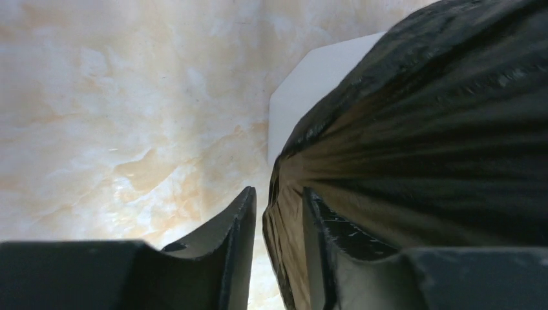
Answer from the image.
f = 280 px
Question: In three-dimensional space, how far apart are the spot at (46, 148) and the spot at (422, 75)?
Answer: about 214 millimetres

Question: Tell me the distance between the camera and the spot at (457, 77).
Answer: about 112 millimetres

Question: Which has the larger depth value, the spot at (192, 13) or the spot at (445, 112)?
Answer: the spot at (192, 13)

Question: please estimate depth for the spot at (46, 148)
Answer: about 169 millimetres

